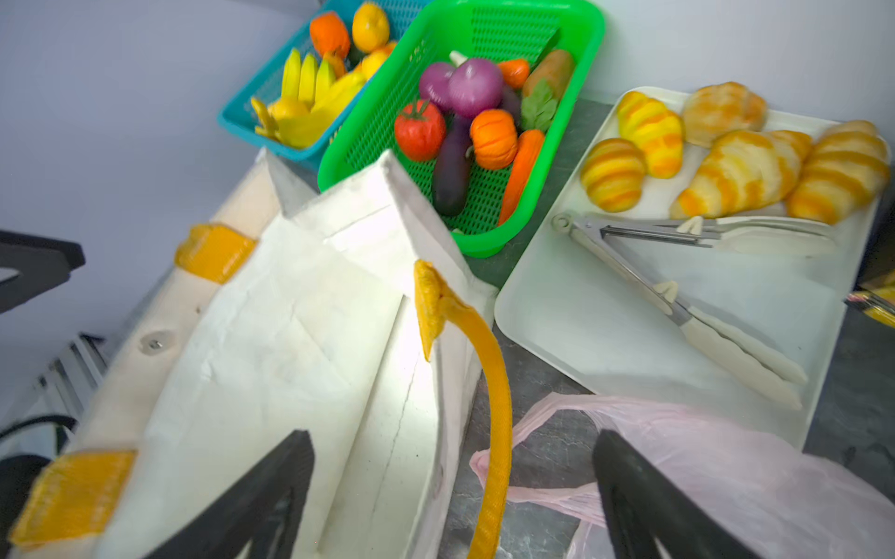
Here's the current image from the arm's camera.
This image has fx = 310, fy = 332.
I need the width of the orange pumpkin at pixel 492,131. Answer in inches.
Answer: The physical width of the orange pumpkin at pixel 492,131 comes out to 2.1 in.
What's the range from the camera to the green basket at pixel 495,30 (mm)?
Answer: Looking through the camera, the green basket at pixel 495,30 is about 477 mm away.
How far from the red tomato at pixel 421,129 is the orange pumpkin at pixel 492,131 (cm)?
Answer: The segment joining the orange pumpkin at pixel 492,131 and the red tomato at pixel 421,129 has a length of 9.9 cm.
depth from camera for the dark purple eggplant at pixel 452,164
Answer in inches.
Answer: The dark purple eggplant at pixel 452,164 lies at roughly 16.0 in from the camera.
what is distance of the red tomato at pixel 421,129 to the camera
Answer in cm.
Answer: In this image, the depth of the red tomato at pixel 421,129 is roughly 42.2 cm.
